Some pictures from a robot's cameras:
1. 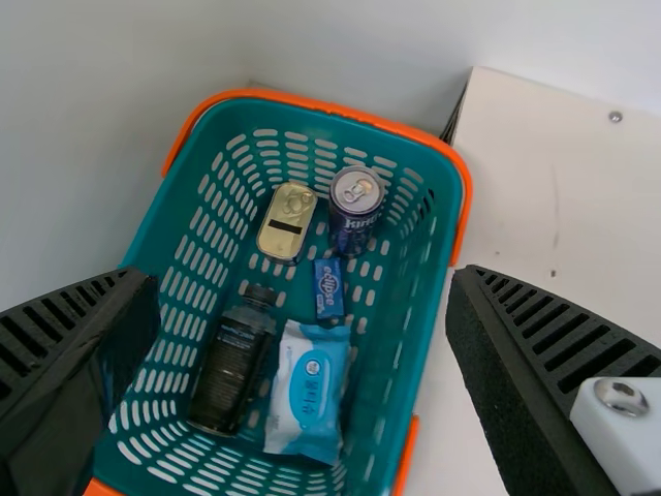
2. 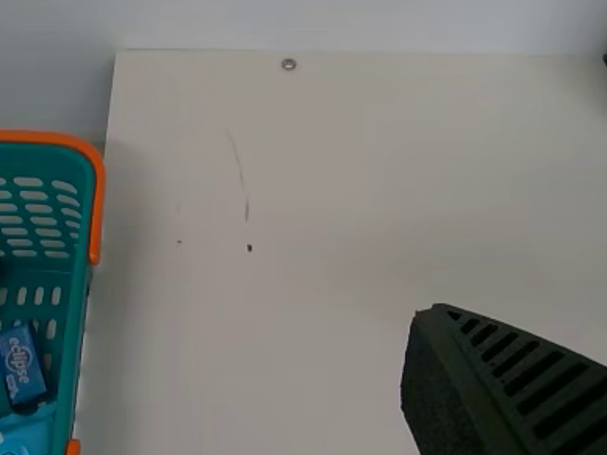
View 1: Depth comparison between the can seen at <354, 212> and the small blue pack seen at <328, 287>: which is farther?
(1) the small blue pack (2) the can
1
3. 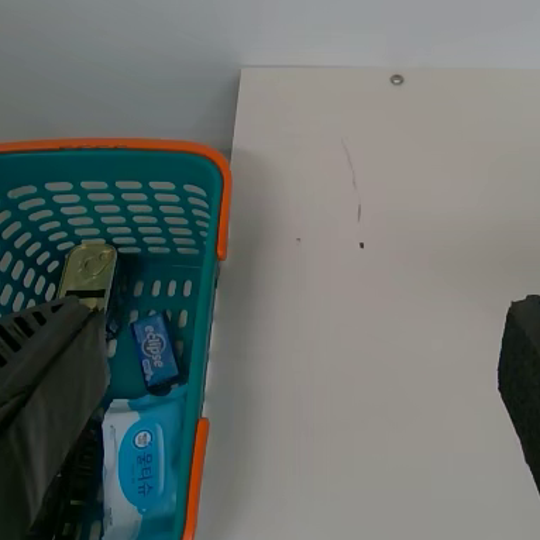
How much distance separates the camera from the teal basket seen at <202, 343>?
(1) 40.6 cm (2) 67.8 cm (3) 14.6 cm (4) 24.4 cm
1
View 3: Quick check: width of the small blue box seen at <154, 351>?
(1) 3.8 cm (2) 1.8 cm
1
